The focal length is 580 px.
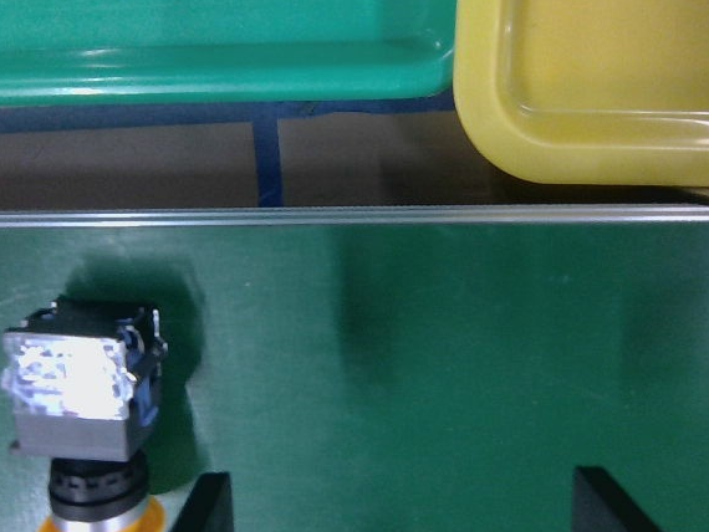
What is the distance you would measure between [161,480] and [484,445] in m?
0.11

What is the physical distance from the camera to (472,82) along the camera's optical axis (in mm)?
197

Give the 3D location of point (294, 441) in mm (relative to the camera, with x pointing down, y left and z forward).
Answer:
(58, 20, 191)

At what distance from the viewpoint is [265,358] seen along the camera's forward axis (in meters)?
0.18

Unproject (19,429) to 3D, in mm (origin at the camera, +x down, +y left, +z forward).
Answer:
(47, 97, 167)

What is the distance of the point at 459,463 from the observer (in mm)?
191

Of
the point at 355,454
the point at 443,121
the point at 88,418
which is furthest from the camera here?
the point at 443,121

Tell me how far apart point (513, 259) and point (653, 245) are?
1.61 inches

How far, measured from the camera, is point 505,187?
0.24 metres

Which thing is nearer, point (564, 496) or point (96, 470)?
point (96, 470)

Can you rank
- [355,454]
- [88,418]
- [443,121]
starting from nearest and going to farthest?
[88,418] → [355,454] → [443,121]

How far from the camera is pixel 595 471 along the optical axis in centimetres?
13.8

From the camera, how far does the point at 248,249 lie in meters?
0.17

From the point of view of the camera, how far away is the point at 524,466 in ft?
0.63

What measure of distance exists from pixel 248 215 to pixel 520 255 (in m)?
0.08

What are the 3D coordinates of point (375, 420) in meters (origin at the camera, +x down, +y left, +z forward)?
(0.051, -0.007, 0.188)

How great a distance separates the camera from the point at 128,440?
0.549 ft

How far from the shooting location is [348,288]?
0.577ft

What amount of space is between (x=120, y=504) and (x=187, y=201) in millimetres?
120

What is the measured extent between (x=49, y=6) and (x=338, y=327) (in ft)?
0.55

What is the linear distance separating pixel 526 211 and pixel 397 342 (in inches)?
2.20

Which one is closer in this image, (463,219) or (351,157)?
(463,219)
